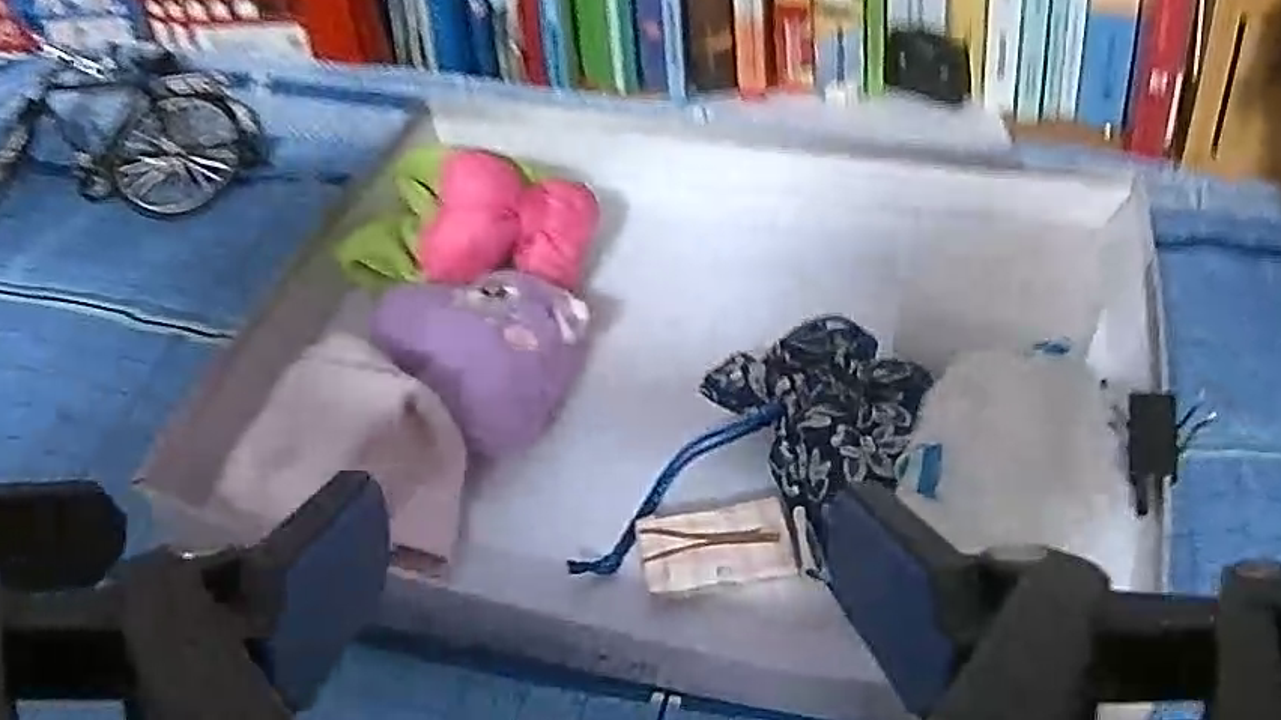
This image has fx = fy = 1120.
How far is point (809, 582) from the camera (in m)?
0.298
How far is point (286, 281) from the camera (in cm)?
38.5
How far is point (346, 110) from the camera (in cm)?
50.7
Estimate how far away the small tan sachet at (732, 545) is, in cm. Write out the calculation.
True size ≈ 4.4 cm
Edges: (637, 561), (793, 535)
Size in the image = sqrt((793 - 637)^2 + (561 - 535)^2) = 158 px
Depth = focal length * true size / size in the image = 1120 * 4.4 / 158 = 31.2 cm
